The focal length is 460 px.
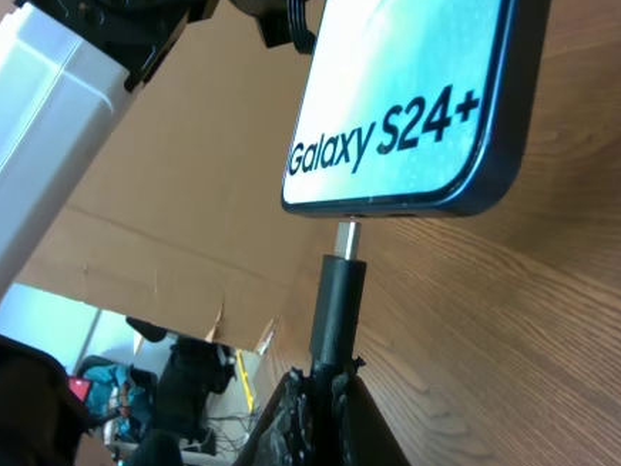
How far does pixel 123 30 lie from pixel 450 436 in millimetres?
406

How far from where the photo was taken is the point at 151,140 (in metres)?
0.76

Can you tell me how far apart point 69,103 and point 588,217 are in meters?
0.37

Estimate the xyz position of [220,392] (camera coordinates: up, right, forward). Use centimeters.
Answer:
(-109.0, -61.4, 320.4)

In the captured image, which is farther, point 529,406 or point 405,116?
point 529,406

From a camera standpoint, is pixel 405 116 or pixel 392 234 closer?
pixel 405 116

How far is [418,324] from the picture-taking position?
0.52 metres

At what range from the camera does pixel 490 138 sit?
0.06m

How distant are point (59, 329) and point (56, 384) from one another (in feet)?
11.32

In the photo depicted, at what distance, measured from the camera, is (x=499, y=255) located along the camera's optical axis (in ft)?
1.45

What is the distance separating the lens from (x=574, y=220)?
14.91 inches

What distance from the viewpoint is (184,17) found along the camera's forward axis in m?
0.22

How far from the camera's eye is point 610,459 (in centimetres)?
29.0

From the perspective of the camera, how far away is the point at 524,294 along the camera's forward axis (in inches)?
15.73

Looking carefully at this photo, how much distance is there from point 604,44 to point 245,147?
1.829 ft

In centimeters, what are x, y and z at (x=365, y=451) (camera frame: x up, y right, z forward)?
(-2.9, 0.7, 6.2)

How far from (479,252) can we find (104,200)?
0.58m

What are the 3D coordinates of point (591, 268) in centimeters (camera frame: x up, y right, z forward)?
(-2.8, 22.0, 34.8)

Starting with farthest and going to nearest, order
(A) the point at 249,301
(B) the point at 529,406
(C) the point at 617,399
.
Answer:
(A) the point at 249,301 → (B) the point at 529,406 → (C) the point at 617,399

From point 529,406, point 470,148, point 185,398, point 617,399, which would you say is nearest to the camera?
point 470,148

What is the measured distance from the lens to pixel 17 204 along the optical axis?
0.22m

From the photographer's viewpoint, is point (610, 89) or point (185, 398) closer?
point (610, 89)
